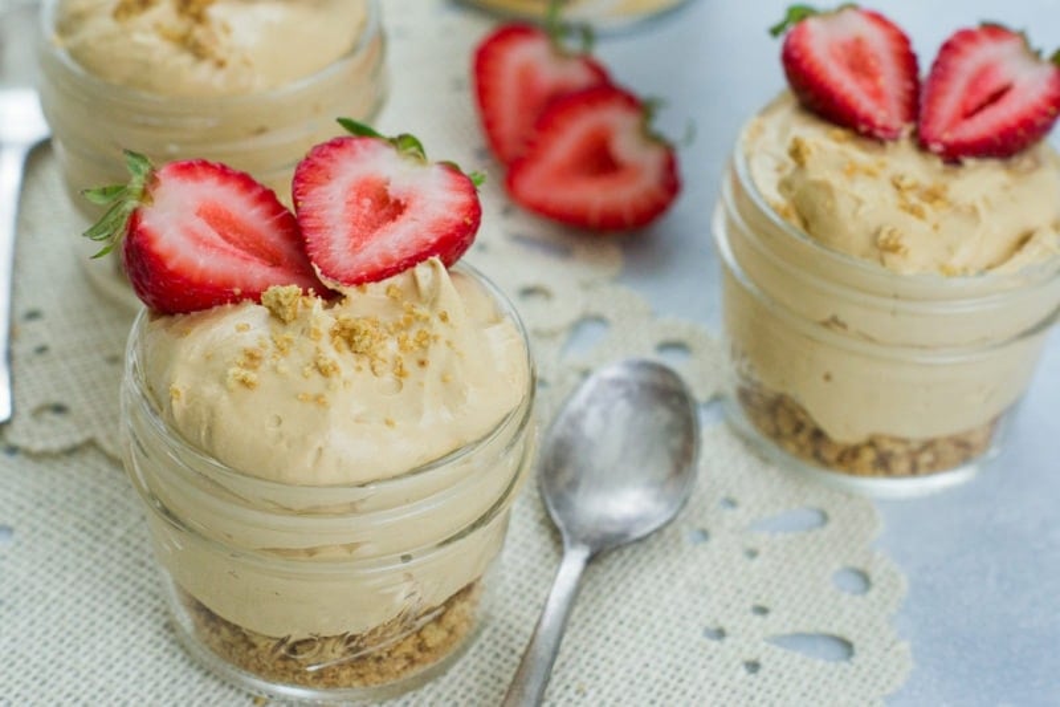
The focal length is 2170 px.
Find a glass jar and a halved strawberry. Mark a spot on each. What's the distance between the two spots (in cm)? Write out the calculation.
Glass jar: pixel (325, 553), depth ≈ 36.2 cm
Halved strawberry: pixel (199, 236), depth ≈ 37.1 cm
Offset across the image ≈ 5.8 cm
Depth offset = 37.1 − 36.2 = 0.9 cm
Distance = √(offset across the image² + depth offset²) = √(5.8² + 0.9²) = 5.9 cm
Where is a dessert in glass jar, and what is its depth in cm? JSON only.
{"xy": [322, 417], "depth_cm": 35.4}
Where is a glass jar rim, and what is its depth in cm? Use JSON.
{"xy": [420, 471], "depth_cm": 35.7}
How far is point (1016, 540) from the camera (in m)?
0.435
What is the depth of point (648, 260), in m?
0.504
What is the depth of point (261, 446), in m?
0.353
